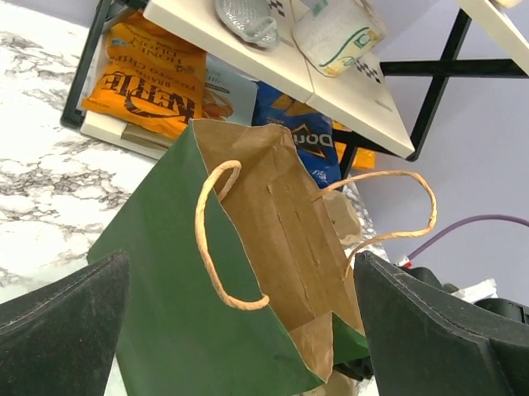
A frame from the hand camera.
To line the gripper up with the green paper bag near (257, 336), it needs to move 0.2 in to the right.
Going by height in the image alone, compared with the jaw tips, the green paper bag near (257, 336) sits lower.
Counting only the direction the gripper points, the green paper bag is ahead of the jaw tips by 1.0 in.
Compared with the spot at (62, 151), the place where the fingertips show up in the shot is lower.
